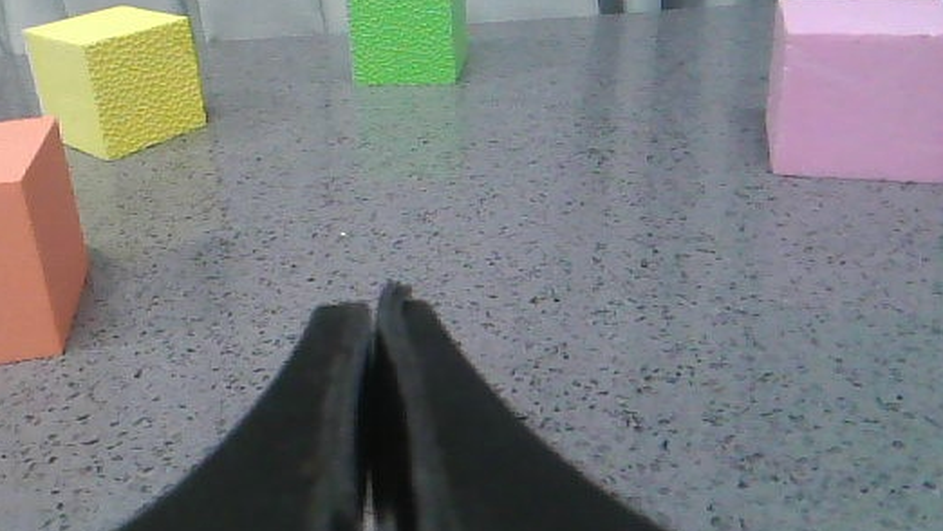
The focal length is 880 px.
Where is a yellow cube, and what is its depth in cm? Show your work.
Location: (118, 69)
Edge pixels: (40, 101), (197, 61)
Size in the image = sqrt((197 - 40)^2 + (101 - 61)^2) = 162 px
Real size: about 8.4 cm
Depth = focal length * real size / size in the image = 880 * 8.4 / 162 = 45.6 cm
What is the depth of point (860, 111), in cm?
34.2
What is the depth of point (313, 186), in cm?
39.1
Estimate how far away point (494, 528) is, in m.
0.07
